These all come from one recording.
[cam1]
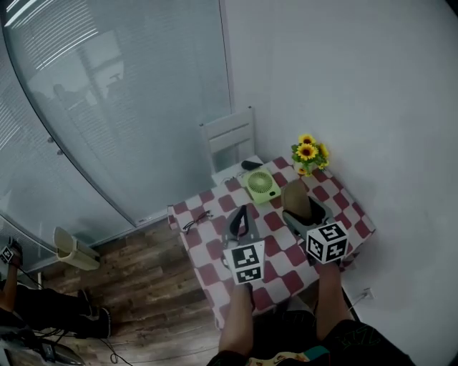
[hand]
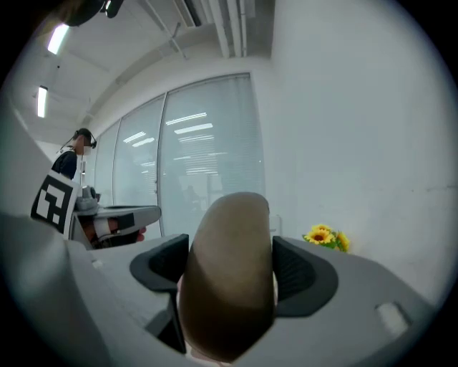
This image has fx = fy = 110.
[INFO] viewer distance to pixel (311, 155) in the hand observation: 58.4 cm
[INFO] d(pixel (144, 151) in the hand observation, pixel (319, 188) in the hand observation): 171.6 cm
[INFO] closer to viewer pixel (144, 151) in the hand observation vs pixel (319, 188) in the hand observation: pixel (319, 188) in the hand observation
